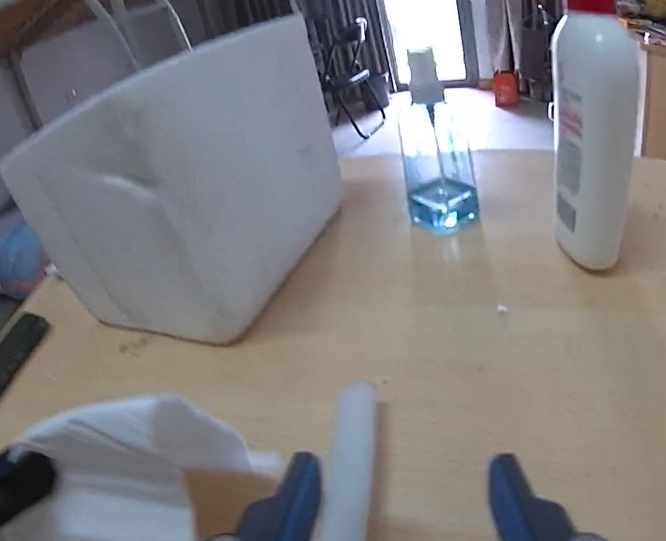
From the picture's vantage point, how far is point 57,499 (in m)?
0.125

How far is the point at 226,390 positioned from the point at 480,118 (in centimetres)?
280.9

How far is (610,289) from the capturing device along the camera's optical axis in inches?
8.08

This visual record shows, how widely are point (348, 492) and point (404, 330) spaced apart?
0.317 feet

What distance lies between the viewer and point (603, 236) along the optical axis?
0.203 metres

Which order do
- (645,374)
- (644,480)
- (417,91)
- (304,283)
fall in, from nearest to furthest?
(644,480), (645,374), (417,91), (304,283)

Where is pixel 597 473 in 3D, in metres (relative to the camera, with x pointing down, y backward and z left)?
(0.076, -0.130, -0.101)

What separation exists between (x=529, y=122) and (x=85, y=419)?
283.4 cm

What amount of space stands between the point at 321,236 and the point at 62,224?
187 mm

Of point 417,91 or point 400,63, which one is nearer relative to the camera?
point 417,91

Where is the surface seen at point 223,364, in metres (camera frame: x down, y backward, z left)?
(0.052, -0.241, 0.065)

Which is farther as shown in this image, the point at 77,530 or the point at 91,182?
the point at 91,182

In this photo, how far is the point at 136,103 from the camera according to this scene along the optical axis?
16.9 centimetres

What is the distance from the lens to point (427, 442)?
0.166 m

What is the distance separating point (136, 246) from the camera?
218mm

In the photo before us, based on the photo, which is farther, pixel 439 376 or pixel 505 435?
pixel 439 376

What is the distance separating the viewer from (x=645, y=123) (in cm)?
114.4

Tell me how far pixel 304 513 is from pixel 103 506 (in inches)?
3.84

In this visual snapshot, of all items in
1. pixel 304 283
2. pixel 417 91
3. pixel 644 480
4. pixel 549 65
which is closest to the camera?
pixel 644 480

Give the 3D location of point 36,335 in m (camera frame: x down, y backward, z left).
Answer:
(0.044, -0.341, 0.288)

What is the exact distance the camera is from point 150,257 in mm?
219

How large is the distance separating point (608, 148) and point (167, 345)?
0.284 meters

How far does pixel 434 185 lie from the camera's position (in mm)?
274
